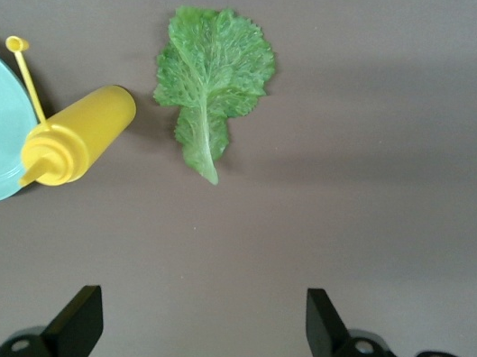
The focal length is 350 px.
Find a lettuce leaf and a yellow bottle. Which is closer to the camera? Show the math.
Lettuce leaf: at (216, 59), depth ≈ 34.3 cm
Yellow bottle: at (68, 141), depth ≈ 24.8 cm
Comparison: 24.8 < 34.3
Closer to the camera: yellow bottle
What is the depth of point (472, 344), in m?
0.519
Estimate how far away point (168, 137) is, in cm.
39.4
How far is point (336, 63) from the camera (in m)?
0.355
